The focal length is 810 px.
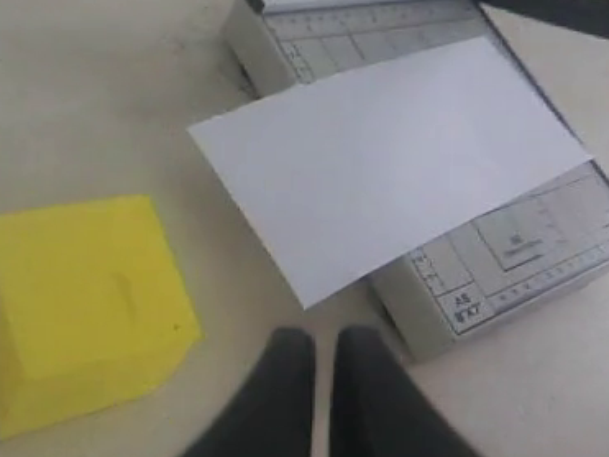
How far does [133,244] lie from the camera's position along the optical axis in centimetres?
31.5

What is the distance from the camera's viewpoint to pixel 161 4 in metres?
0.478

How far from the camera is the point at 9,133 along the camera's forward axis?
0.391m

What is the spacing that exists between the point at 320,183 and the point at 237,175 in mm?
41

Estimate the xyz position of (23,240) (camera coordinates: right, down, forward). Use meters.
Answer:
(-0.102, 0.004, 0.300)

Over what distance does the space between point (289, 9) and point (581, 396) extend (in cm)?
26.1

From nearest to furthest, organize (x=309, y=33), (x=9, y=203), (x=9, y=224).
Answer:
(x=9, y=224) → (x=9, y=203) → (x=309, y=33)

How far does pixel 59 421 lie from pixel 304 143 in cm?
16.8

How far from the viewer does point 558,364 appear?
430 mm

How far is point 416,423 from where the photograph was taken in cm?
8.9

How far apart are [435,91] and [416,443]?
39.3 centimetres

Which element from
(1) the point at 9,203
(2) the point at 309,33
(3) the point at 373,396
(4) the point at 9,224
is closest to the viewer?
(3) the point at 373,396

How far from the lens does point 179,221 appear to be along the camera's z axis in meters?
0.395

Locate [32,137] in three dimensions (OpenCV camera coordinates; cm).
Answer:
(-13.0, -4.4, 39.4)

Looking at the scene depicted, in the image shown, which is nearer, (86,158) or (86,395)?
(86,395)

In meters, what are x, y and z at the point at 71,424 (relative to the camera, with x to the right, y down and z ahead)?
(-0.092, 0.077, 0.327)

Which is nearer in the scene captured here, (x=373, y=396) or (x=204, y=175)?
(x=373, y=396)

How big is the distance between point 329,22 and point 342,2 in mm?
16

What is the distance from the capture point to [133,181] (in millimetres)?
399

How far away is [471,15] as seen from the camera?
0.515 meters

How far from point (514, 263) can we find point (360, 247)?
87mm

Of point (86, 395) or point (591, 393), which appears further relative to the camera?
point (591, 393)

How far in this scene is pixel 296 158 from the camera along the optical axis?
392 mm
